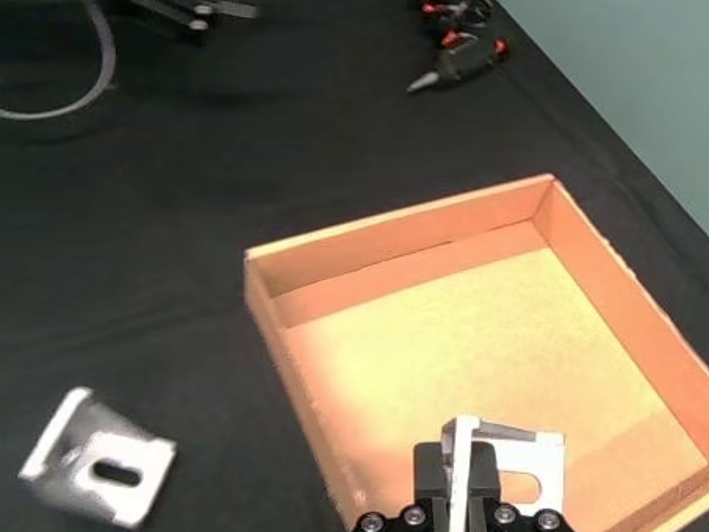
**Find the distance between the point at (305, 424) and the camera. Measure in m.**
0.295 metres.

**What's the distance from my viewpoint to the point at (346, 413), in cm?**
30.9 centimetres.

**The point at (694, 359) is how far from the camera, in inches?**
12.7 inches.

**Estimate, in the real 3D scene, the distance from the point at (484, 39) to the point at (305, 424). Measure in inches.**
13.7 inches.

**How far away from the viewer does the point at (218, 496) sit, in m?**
0.276 metres.

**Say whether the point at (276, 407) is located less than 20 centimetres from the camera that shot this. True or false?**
False.

